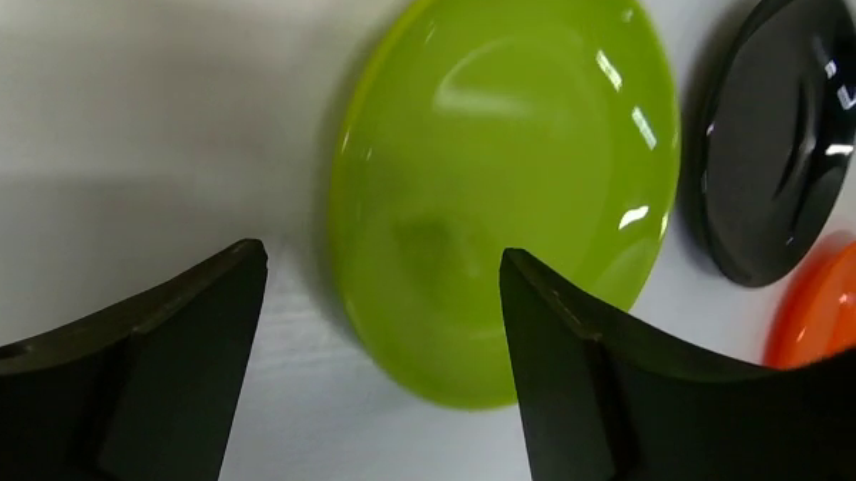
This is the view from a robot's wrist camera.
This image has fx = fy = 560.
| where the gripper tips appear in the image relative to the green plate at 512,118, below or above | below |
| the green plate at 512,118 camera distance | 19 cm |
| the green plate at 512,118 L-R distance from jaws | 4 cm right |
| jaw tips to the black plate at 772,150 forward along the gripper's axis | 12 cm |
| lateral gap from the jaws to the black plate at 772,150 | 20 cm right |
